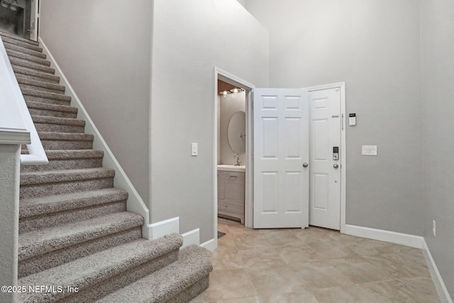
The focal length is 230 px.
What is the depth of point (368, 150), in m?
2.979
